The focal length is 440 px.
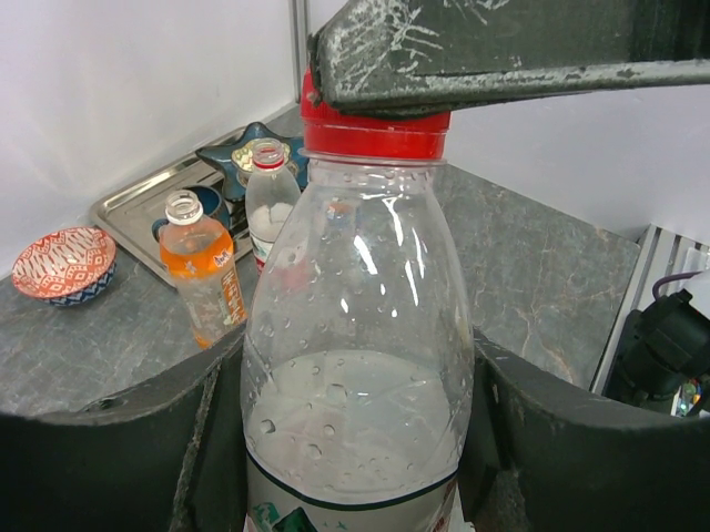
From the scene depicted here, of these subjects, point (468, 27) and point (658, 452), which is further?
point (468, 27)

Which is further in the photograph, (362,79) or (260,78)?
(260,78)

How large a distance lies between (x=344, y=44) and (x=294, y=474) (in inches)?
3.26

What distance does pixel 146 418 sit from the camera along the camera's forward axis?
64mm

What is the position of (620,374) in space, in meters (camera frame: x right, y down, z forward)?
(0.308, 0.127, 0.512)

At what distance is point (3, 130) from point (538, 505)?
0.697 meters

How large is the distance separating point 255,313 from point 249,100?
2.782 feet

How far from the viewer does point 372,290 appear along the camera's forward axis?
0.089 meters

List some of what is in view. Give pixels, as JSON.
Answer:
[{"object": "clear bottle", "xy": [355, 333]}]

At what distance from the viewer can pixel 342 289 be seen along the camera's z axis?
0.291 ft

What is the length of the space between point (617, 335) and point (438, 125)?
58.6cm

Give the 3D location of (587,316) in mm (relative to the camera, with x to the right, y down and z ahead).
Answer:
(306, 66, 586)

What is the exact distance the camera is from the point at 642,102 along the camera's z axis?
61.1 cm

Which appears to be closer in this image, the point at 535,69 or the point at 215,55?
the point at 535,69

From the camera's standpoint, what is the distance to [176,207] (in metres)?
0.375

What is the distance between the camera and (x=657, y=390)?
48.4 centimetres

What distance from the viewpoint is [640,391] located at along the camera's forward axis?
0.496 meters

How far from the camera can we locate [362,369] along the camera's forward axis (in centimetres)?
8.7
